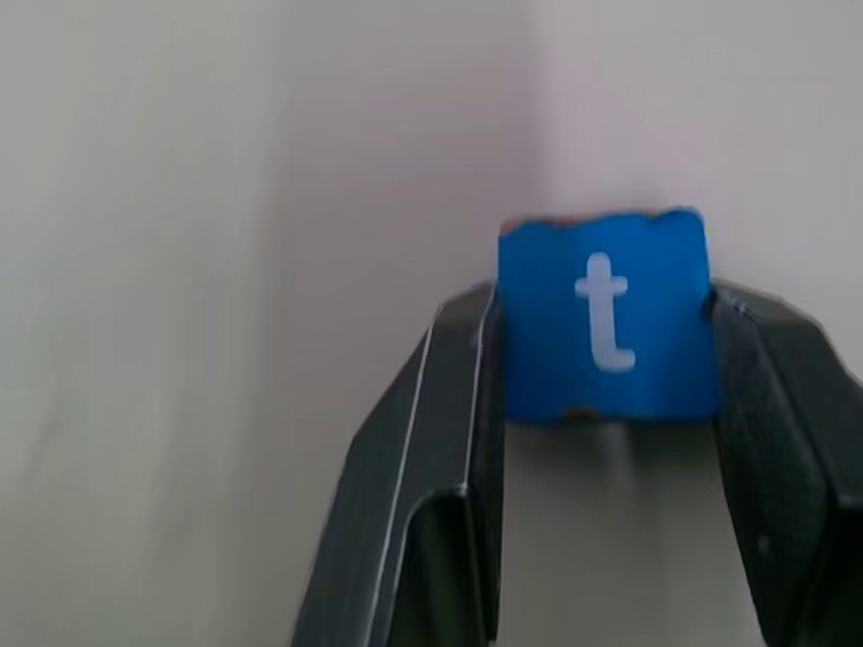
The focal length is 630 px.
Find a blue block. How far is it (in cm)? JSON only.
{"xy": [605, 315], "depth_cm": 9.5}
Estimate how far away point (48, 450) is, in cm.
10.2
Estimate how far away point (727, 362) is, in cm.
8.5
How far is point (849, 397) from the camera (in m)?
0.065
